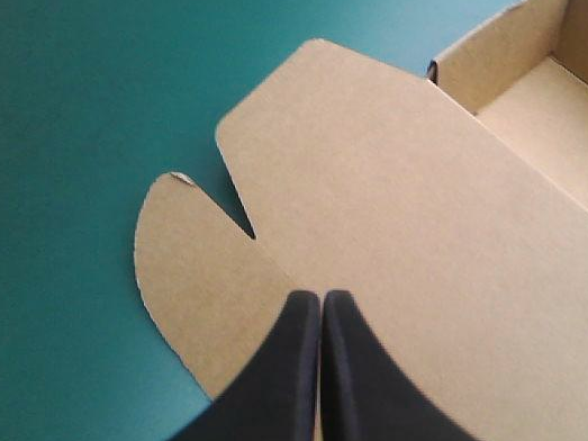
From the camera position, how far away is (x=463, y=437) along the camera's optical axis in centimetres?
7.1

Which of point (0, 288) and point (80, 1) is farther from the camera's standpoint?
point (80, 1)

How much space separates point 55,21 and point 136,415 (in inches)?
14.57

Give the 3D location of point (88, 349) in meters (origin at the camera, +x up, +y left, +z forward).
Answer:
(-0.091, 0.145, 0.409)

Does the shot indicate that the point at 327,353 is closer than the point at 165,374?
Yes

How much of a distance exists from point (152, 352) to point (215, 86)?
238 millimetres

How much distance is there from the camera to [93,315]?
418mm

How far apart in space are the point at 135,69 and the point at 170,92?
43 millimetres

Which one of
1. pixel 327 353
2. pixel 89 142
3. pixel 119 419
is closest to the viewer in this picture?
pixel 327 353

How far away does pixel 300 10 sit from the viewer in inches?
21.21

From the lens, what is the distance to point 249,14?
538mm

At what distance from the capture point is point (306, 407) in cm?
7.9

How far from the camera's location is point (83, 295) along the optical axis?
1.393ft

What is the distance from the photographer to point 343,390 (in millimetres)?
83

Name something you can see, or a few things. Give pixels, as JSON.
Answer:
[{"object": "flat lid", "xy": [428, 234]}, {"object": "tray", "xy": [585, 109]}]

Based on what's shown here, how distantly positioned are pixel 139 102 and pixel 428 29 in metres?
0.282

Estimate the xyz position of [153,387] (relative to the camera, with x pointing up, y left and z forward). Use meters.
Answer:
(-0.114, 0.096, 0.397)

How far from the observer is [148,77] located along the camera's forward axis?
506mm
